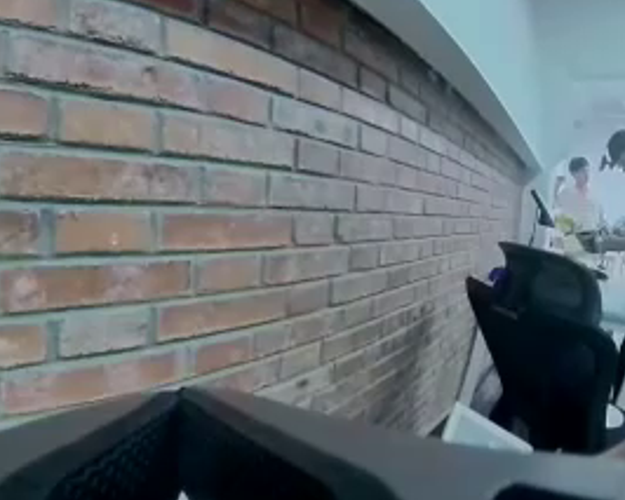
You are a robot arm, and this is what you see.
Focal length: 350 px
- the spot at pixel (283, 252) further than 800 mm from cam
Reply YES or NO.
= NO
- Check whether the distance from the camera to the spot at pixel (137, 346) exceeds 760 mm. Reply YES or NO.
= NO
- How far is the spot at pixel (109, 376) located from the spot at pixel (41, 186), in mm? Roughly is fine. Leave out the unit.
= 234
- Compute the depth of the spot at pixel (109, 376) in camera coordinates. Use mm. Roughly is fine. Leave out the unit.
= 356
